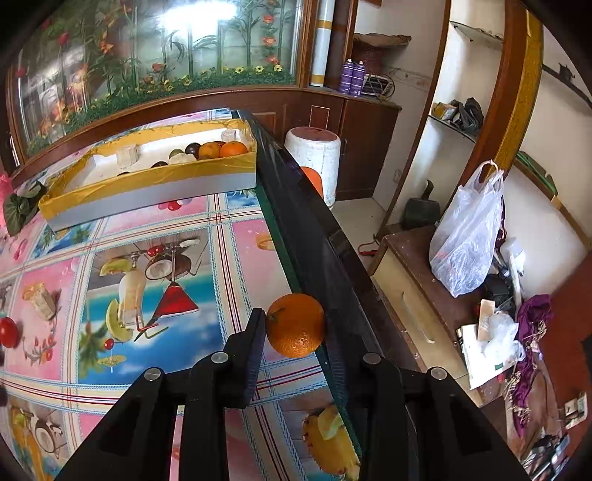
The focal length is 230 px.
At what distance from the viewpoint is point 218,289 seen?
0.506ft

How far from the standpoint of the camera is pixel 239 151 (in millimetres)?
247

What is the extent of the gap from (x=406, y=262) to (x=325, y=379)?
72.3 cm

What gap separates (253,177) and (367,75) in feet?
4.09

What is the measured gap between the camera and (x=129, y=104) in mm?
750

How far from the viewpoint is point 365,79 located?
93.0cm

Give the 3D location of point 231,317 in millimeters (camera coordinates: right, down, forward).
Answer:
(-40, 40, 141)

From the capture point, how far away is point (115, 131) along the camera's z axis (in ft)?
2.51

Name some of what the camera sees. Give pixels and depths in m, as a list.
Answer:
- yellow-lined tray (147, 187): 0.189 m
- plastic bag (470, 236): 0.568 m
- white stool (315, 155): 0.977 m

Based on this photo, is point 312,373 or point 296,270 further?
point 296,270

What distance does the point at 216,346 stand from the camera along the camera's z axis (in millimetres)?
127

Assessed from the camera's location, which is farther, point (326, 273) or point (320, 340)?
point (326, 273)

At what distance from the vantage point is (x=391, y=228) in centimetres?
118.4

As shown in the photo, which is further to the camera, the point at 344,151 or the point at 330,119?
the point at 344,151

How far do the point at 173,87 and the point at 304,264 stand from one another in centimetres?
122.9

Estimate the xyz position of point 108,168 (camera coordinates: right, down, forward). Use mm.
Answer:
(-309, -147, 267)

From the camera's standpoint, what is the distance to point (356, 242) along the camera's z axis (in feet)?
4.14

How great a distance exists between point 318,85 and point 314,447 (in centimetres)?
153.9
